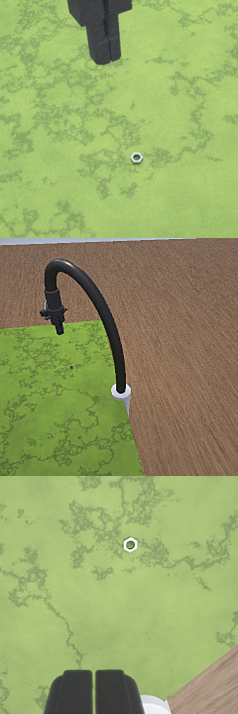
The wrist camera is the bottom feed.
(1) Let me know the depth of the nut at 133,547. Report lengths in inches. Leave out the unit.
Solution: 11.8
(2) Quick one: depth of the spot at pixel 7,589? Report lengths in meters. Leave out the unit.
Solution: 0.315
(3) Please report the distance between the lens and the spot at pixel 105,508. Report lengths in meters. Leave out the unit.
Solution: 0.286
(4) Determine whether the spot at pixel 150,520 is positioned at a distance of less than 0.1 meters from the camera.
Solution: No.
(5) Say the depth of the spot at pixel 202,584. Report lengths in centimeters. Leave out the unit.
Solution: 33.1
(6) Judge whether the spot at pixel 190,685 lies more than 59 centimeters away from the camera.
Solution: Yes.
